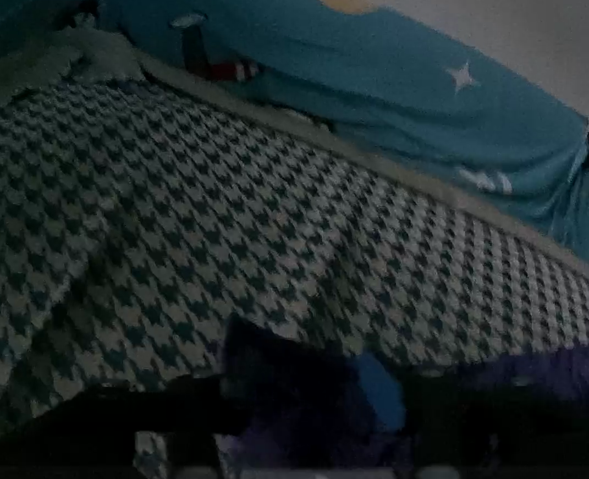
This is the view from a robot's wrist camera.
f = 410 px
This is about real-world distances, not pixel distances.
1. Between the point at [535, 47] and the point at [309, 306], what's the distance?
About 44.3 cm, straight-line.
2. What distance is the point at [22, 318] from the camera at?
About 22.2 cm from the camera.
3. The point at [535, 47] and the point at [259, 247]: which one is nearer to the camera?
the point at [259, 247]
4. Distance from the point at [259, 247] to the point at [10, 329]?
Straight line: 20.6 cm.
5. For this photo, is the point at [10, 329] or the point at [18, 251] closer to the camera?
The point at [10, 329], it seems.
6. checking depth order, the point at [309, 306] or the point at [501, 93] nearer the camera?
Looks like the point at [309, 306].
